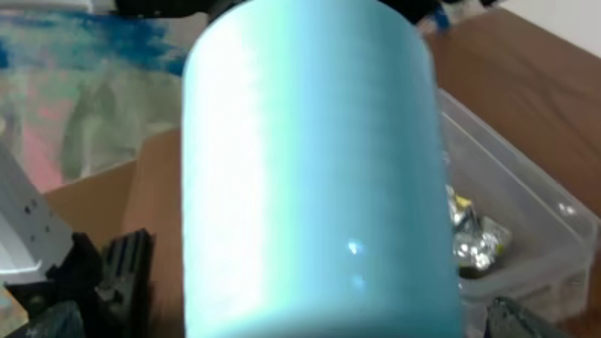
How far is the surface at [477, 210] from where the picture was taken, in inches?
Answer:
22.2 in
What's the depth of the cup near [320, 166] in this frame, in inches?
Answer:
3.9 in
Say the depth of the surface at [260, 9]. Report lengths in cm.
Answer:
11.9 cm
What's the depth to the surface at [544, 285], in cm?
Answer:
40.1 cm
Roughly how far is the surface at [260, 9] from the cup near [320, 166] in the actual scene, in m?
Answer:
0.046 m
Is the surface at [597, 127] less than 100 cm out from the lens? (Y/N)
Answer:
Y
